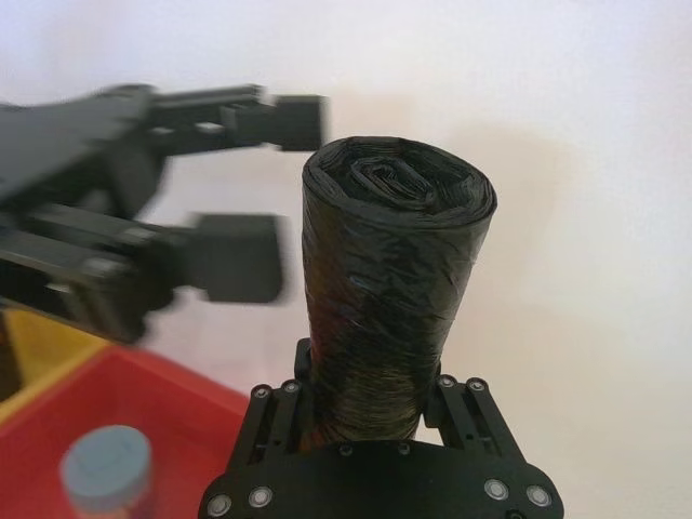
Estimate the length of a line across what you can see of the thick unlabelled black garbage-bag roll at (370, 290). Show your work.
Actual span ≈ 4.1 cm
Edges: (306, 290), (464, 290)
Span in the image = 464 - 306 = 158 px
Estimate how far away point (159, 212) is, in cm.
31.1
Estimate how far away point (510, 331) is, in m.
0.240
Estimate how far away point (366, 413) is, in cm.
13.7
